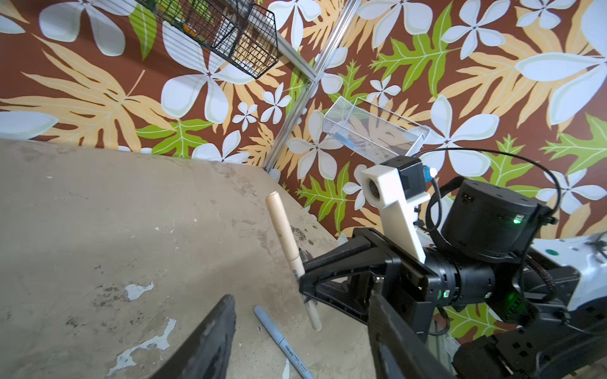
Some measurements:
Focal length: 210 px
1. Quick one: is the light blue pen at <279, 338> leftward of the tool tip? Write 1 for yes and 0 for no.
1
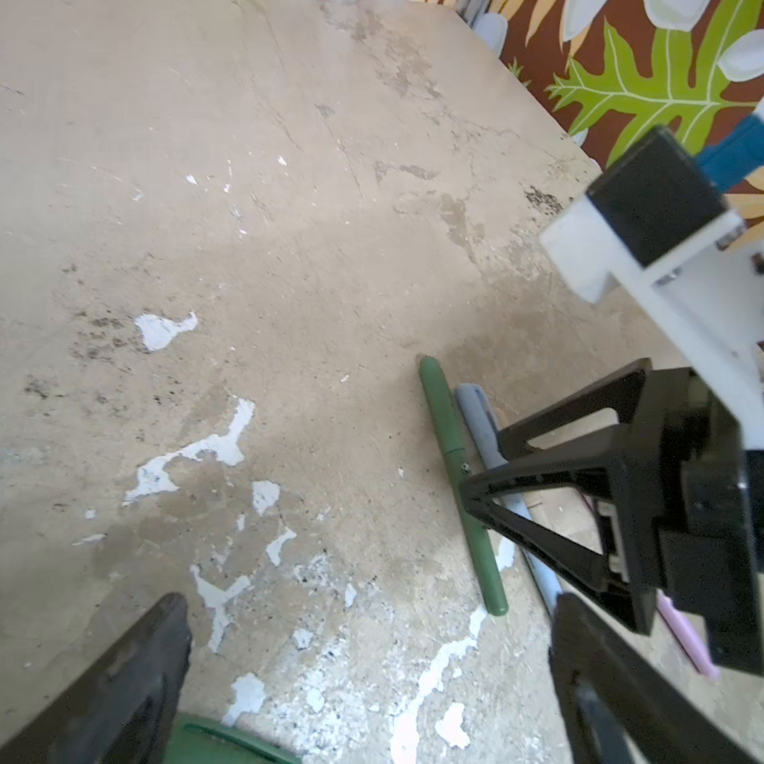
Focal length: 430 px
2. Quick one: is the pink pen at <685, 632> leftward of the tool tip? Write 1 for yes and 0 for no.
0
